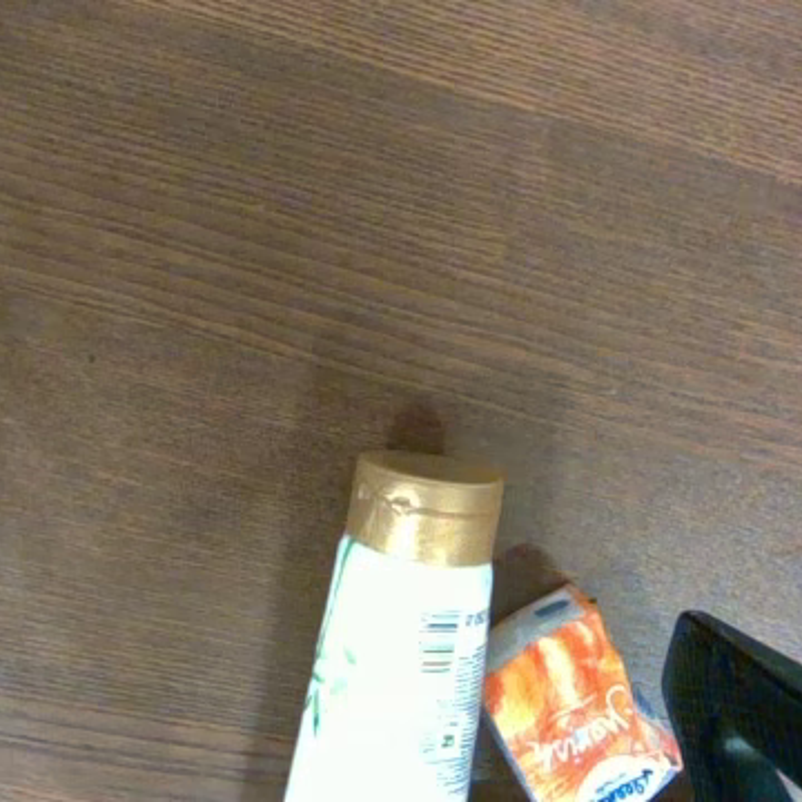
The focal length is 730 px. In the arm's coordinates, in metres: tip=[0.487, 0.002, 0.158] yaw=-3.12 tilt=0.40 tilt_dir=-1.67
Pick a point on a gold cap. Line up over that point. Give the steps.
Gold cap: at (424, 515)
Spot straight below the gripper: (287, 467)
Error right in the picture ≈ 0.040 m
Error up in the picture ≈ -0.007 m
Picture right, in the arm's axes = (cos(yaw), sin(yaw)) = (cos(-3.12), sin(-3.12)) = (-1.000, -0.022)
Picture up, in the arm's axes = (-sin(yaw), cos(yaw)) = (0.022, -1.000)
Move = error right × picture right + error up × picture up = 0.040 × (-1.000, -0.022) + (-0.007) × (0.022, -1.000) = (-0.040, 0.006) m
Goal = tip + move = (0.487, 0.002) + (-0.040, 0.006) = (0.447, 0.008) m
Distance to move = √((-0.040)² + 0.006²) = 0.040 m
Lined up before the move (within 0.02 m)? 0.040 ≥ 0.02, so no
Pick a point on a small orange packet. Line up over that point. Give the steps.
Small orange packet: at (591, 749)
Spot straight below the gripper: (287, 467)
Error right in the picture ≈ 0.104 m
Error up in the picture ≈ -0.092 m
Picture right, in the arm's axes = (cos(yaw), sin(yaw)) = (cos(-3.12), sin(-3.12)) = (-1.000, -0.022)
Picture up, in the arm's axes = (-sin(yaw), cos(yaw)) = (0.022, -1.000)
Move = error right × picture right + error up × picture up = 0.104 × (-1.000, -0.022) + (-0.092) × (0.022, -1.000) = (-0.106, 0.090) m
Goal = tip + move = (0.487, 0.002) + (-0.106, 0.090) = (0.381, 0.092) m
Distance to move = √((-0.106)² + 0.090²) = 0.139 m
Lined up before the move (within 0.02 m)? 0.139 ≥ 0.02, so no
